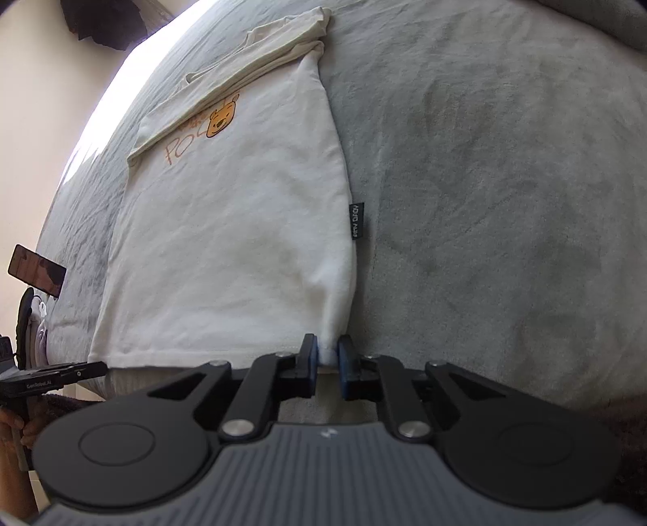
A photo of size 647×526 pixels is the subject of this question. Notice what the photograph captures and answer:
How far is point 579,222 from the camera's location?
0.121 m

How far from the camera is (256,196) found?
9.16 inches

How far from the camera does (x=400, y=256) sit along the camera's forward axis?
0.550ft

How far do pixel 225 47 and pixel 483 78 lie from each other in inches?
18.46

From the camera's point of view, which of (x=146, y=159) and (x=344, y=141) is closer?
(x=344, y=141)

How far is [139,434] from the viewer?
0.156ft

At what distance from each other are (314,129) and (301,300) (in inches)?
5.44

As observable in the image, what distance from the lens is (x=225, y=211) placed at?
24.6cm

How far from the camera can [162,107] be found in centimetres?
40.9

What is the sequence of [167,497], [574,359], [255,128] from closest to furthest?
[167,497], [574,359], [255,128]

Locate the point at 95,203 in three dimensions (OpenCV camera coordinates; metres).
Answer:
(-0.478, -0.134, 0.476)

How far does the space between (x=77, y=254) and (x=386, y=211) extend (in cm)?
61.0

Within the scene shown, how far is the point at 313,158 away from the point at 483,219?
12.8 centimetres

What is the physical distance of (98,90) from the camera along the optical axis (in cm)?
151.8

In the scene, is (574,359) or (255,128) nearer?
(574,359)

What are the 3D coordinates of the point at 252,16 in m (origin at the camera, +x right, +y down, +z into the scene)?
(-0.148, -0.506, 0.433)

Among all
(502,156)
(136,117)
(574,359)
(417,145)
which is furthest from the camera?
(136,117)

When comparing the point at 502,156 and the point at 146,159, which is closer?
the point at 502,156

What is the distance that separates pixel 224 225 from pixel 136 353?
15.8 cm

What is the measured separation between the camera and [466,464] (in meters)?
0.043

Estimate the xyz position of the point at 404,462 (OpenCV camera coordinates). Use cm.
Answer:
(1.5, 3.6, 4.7)

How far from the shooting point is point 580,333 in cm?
10.8

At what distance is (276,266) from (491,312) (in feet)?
0.449
